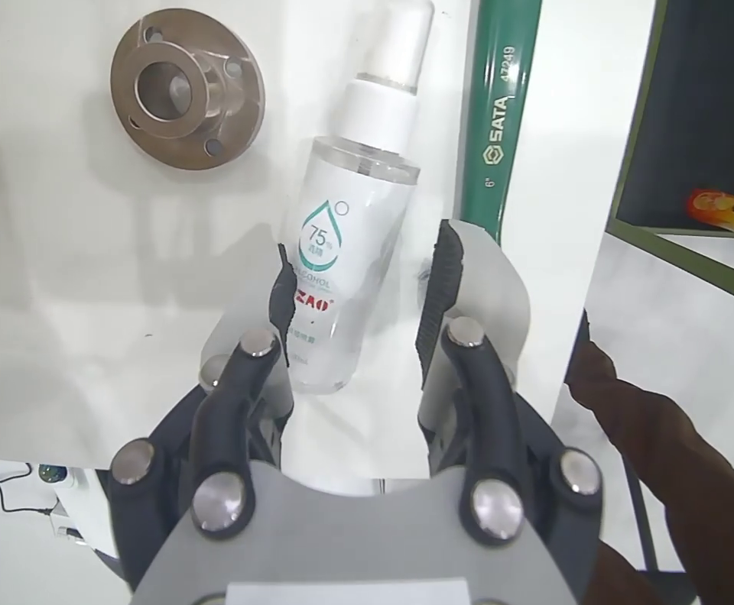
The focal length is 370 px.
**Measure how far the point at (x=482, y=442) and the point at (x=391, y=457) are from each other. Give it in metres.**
0.165 meters

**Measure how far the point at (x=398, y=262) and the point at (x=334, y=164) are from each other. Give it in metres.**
0.071 meters

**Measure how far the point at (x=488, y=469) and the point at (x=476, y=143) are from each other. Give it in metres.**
0.112 meters

